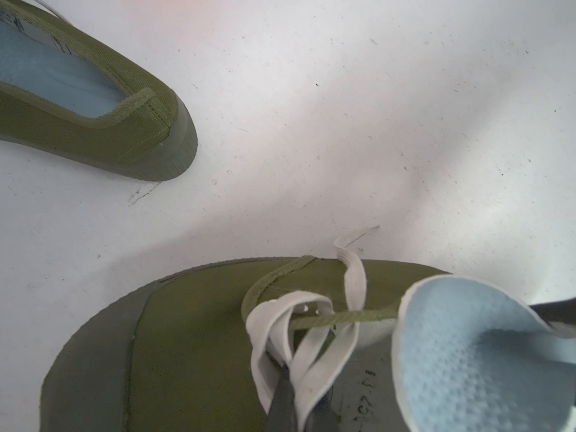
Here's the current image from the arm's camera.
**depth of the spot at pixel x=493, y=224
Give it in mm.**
~250 millimeters

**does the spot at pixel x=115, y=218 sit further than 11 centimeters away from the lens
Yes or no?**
yes

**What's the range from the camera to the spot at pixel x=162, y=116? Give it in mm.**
~152 millimeters

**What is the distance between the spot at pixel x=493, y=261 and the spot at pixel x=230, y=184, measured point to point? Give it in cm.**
~26.0 centimeters

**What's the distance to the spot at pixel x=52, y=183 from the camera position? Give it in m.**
~0.188 meters

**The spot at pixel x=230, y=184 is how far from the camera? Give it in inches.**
~8.4 inches

